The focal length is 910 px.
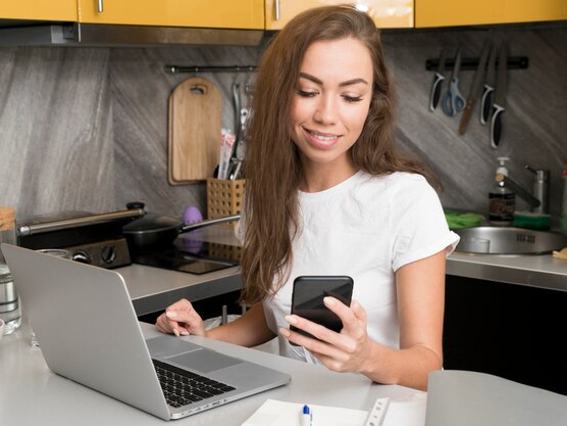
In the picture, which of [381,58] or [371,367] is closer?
[371,367]

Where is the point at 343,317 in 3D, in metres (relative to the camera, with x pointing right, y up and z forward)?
(0.08, -0.14, 1.23)

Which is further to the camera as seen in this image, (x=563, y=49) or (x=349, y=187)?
(x=563, y=49)

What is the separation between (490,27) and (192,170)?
1058 millimetres

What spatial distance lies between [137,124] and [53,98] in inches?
12.1

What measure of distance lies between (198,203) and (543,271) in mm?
1240

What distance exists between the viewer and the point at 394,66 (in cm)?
320

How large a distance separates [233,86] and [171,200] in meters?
0.45

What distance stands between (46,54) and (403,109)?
4.07ft

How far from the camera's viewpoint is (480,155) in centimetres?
304

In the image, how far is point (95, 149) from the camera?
9.11 ft

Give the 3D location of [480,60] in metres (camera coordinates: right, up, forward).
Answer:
(0.65, 0.50, 2.97)

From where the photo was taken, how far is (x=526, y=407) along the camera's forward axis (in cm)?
109

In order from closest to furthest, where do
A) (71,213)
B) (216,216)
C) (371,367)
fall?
(371,367) < (71,213) < (216,216)

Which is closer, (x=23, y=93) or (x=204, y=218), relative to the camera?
(x=23, y=93)

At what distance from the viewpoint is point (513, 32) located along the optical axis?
115 inches

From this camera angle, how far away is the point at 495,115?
297cm

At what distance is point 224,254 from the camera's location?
2.56 metres

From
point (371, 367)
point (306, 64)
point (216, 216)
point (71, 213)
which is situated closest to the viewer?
point (371, 367)

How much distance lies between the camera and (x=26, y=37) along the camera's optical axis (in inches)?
90.7

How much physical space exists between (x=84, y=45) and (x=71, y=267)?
1.37m

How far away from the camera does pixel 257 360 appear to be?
4.92ft

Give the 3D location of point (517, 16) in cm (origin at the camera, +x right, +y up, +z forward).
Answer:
(65, 54, 250)
